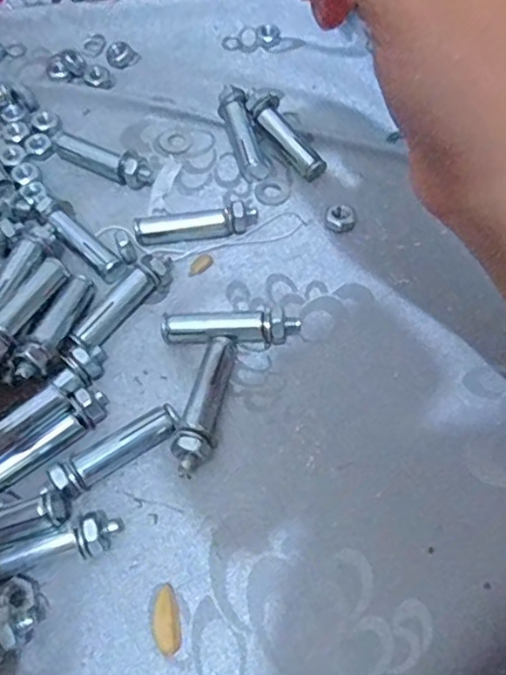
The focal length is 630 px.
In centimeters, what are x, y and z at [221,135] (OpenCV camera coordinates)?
(-1.6, -10.3, 32.5)

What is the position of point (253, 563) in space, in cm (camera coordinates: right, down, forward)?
(0.0, 7.9, 22.1)

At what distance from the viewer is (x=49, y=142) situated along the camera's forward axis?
1.052 ft

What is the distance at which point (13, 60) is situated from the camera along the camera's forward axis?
14.08 inches

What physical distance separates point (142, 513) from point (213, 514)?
2.6 centimetres

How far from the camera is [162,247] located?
0.286m

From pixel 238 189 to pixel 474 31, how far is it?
0.542 feet

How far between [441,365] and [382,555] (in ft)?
0.267

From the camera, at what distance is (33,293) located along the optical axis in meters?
0.260

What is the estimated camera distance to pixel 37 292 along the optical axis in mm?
261

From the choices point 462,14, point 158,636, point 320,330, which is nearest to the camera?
point 462,14

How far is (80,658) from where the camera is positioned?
20.7 centimetres

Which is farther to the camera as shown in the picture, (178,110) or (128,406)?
(178,110)

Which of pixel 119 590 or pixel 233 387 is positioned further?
pixel 233 387

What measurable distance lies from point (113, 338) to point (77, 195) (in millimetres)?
83

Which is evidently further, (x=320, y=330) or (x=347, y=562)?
(x=320, y=330)

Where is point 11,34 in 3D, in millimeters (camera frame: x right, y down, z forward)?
(-136, -170, 361)

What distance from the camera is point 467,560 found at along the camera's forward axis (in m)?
0.221

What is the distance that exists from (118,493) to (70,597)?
0.126ft

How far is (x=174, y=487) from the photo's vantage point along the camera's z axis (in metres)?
0.235

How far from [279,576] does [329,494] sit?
1.36 inches

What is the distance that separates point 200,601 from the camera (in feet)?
0.703

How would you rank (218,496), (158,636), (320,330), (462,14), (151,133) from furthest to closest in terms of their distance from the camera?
(151,133)
(320,330)
(218,496)
(158,636)
(462,14)
